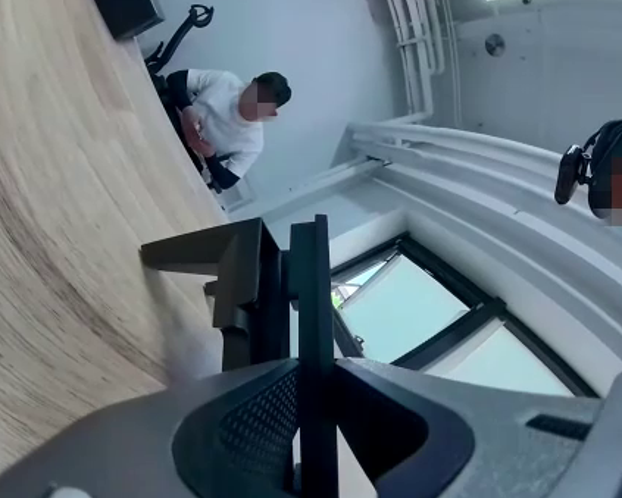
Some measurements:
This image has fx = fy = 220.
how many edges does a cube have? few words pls Twelve edges
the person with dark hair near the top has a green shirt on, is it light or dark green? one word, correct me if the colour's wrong White
Depth reading at the spot at x=316, y=309? Report lengths in metres. Approx. 0.11m.
Guess how far point x=430, y=275 is from the lens. Report lengths in metres. Approx. 1.38m.
distance point x=385, y=271 and the spot at x=316, y=309
Report lengths in metres. Approx. 1.74m.
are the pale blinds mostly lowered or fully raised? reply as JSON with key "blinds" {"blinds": "mostly lowered"}
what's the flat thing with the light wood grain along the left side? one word Table
So how far away from us is point x=438, y=291 in this picture? Report lengths in metres. Approx. 1.41m.
